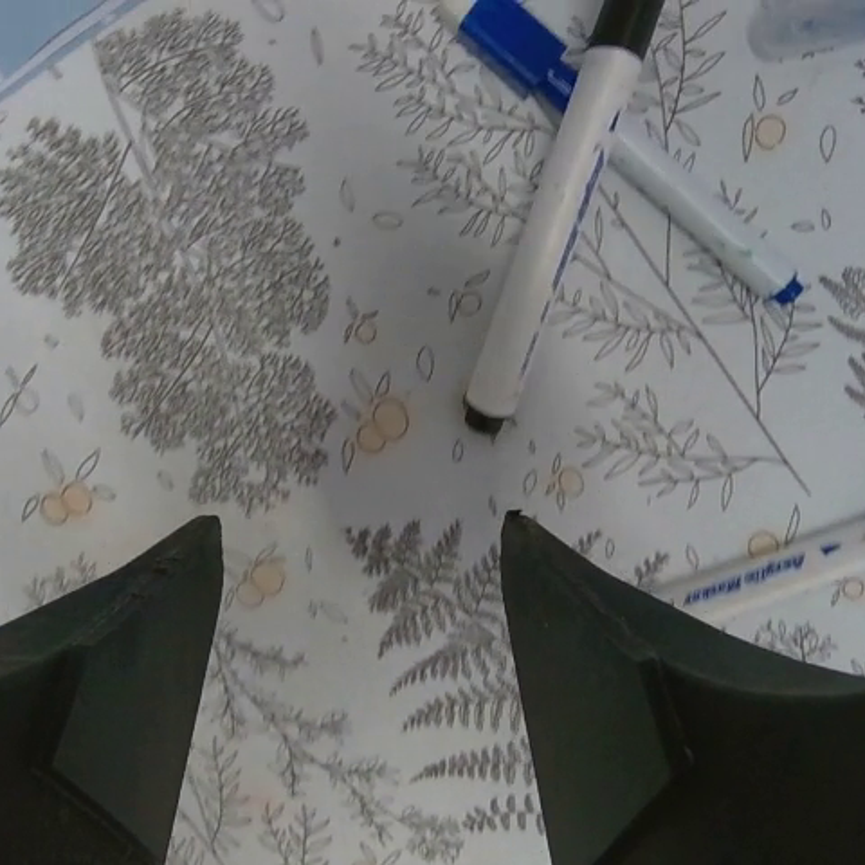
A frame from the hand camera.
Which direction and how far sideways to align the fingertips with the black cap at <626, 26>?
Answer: right: 2.2in
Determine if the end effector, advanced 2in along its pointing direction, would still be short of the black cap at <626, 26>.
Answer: yep
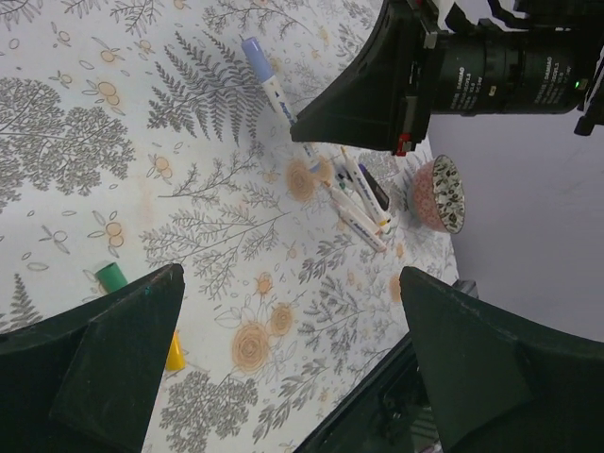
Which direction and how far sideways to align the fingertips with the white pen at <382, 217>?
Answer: right: 4.2in
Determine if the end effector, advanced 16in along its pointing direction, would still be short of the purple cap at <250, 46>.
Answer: nope
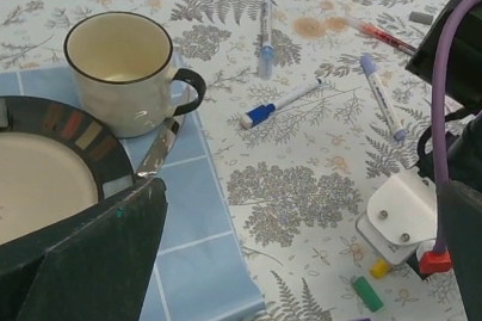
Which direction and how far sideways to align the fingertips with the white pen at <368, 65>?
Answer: right: 2.9in
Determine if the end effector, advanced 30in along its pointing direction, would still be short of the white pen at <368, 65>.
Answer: nope
